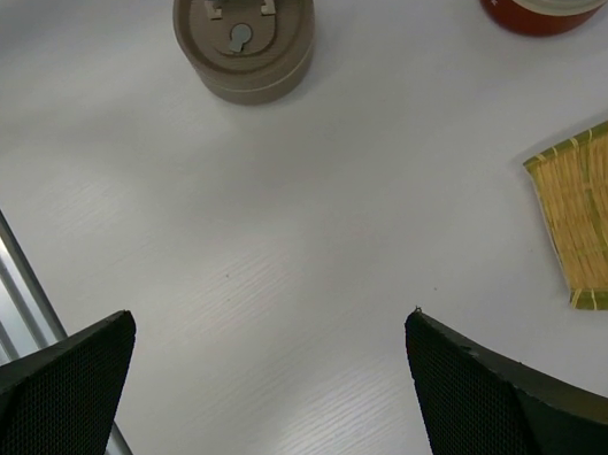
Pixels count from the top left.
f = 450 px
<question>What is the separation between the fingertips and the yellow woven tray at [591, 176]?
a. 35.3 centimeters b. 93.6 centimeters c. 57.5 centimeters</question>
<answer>a</answer>
